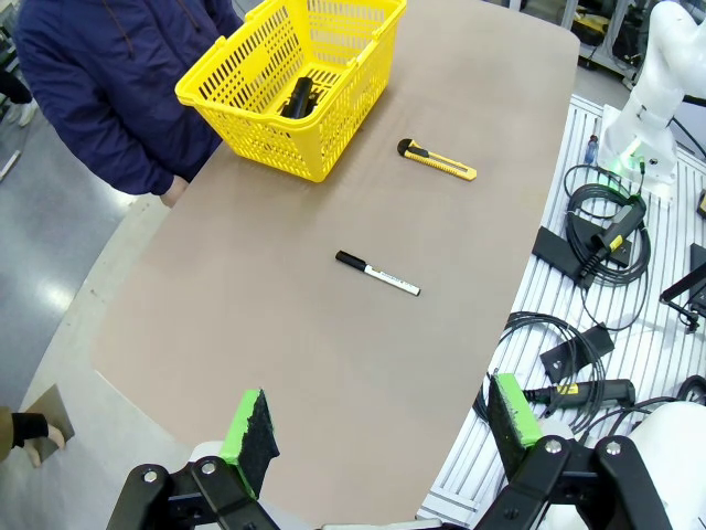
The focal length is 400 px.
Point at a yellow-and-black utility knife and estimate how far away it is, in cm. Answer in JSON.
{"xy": [410, 149], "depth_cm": 66.1}
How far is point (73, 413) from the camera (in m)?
1.405
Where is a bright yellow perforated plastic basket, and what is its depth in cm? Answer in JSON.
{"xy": [337, 43], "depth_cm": 71.2}
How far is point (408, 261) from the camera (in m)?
0.596
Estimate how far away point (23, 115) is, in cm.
227.5
